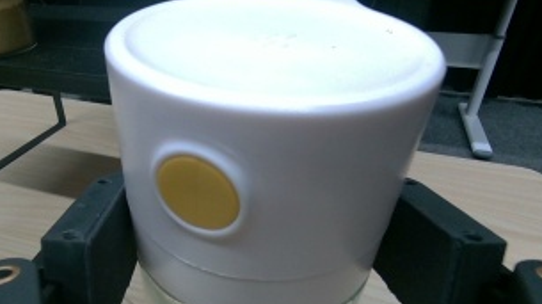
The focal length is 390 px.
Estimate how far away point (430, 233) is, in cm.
7.3
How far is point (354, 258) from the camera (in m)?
0.072
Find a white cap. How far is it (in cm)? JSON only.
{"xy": [214, 109], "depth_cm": 5.1}
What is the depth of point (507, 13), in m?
1.496
